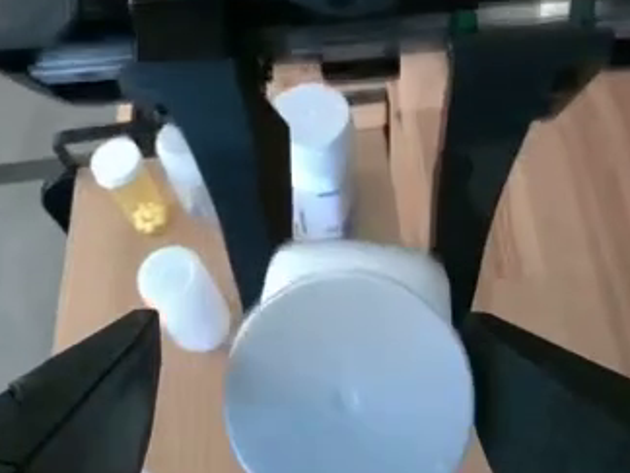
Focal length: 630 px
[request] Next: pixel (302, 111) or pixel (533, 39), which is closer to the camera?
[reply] pixel (533, 39)
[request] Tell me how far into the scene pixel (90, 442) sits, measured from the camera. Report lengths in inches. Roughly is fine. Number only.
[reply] 3
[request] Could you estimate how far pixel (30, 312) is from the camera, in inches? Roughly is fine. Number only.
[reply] 57
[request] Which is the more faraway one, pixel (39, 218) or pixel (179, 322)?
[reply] pixel (39, 218)
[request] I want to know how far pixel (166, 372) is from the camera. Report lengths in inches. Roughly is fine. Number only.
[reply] 13
